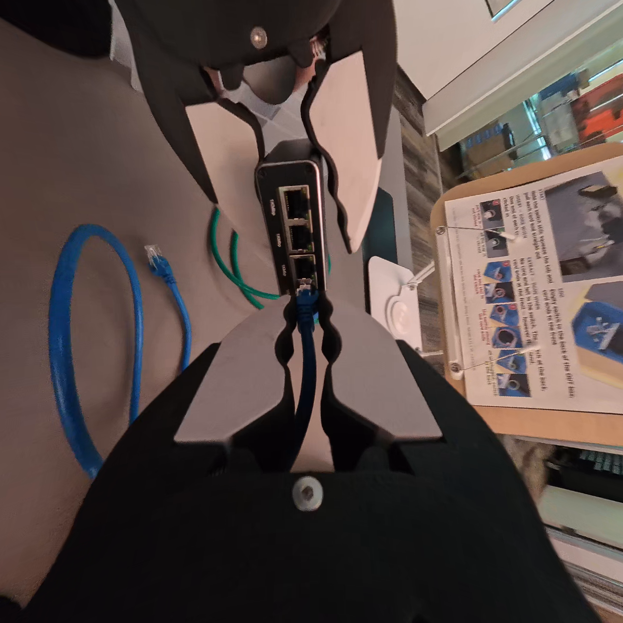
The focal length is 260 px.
Q1. For the plug at x=305, y=291 and the grey table at x=101, y=168, which is farther from the camera?
A1. the grey table

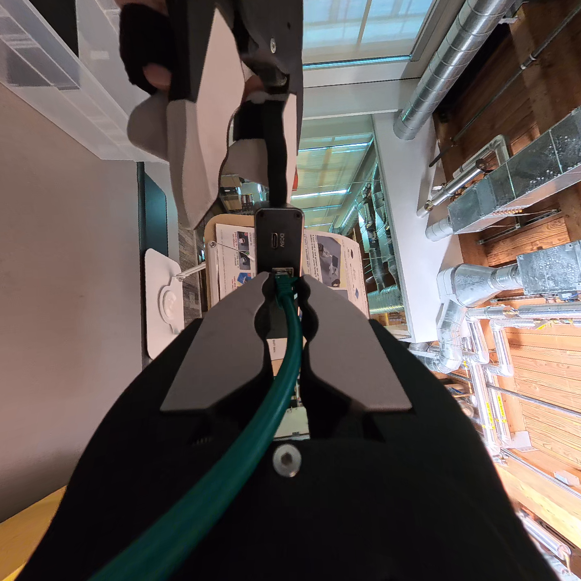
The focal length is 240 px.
Q2. For the point at x=451, y=143 and the point at x=220, y=143, which is farther from the camera?
A2. the point at x=451, y=143

